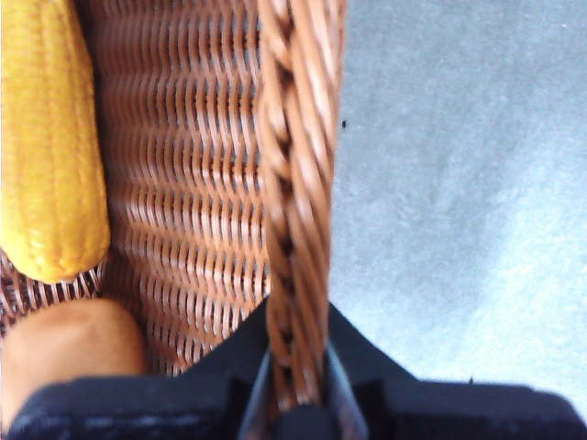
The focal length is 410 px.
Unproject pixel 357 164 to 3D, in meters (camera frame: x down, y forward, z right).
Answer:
(-0.032, 0.244, 0.033)

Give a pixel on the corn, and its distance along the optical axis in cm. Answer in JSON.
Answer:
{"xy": [46, 148], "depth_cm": 18.4}

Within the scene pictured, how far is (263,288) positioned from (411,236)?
4.45 inches

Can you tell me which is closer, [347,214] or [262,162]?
[262,162]

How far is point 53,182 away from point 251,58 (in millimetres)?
105

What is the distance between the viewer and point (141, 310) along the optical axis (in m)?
0.205

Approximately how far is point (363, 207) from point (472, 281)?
7.7cm

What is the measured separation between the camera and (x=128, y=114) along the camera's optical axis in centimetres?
19.7

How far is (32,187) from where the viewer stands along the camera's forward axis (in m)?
0.182

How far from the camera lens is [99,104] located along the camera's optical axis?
0.205m

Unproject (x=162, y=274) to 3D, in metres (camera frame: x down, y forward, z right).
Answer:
(0.026, 0.194, -0.065)

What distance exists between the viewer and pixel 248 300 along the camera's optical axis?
17.2cm

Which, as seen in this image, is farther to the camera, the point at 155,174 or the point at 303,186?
the point at 155,174

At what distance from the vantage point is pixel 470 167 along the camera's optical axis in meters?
0.227

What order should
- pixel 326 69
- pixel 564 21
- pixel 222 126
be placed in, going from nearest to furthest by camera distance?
1. pixel 326 69
2. pixel 222 126
3. pixel 564 21

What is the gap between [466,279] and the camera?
0.243m

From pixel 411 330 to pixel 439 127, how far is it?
0.124 meters

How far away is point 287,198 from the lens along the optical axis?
89mm
